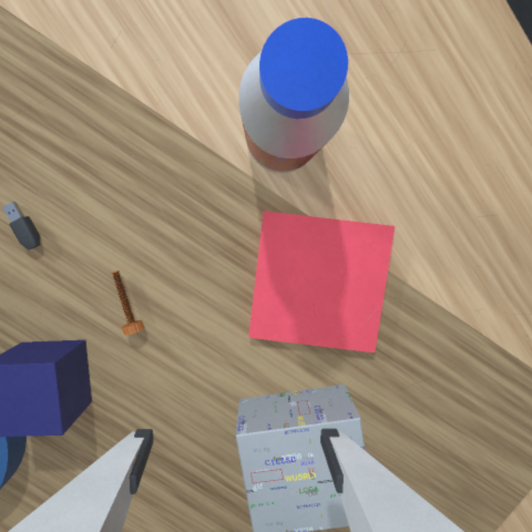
Prompt: Along the gripper's pointing direction, how far is the fingertip plane from the cube at (37, 388), in metres? Round it. Leave out the unit.
Response: 0.09

Prompt: Along the gripper's pointing direction, how far is the fingertip plane from the plug, in metres? Round it. Leave out the unit.
Response: 0.13

Prompt: Along the gripper's pointing direction, how far is the fingertip plane from the bolt, in metres? Round it. Leave out the unit.
Response: 0.12

Prompt: Along the gripper's pointing direction, how far is the fingertip plane from the tile at (320, 280), in metres? Round it. Leave out the unit.
Response: 0.12

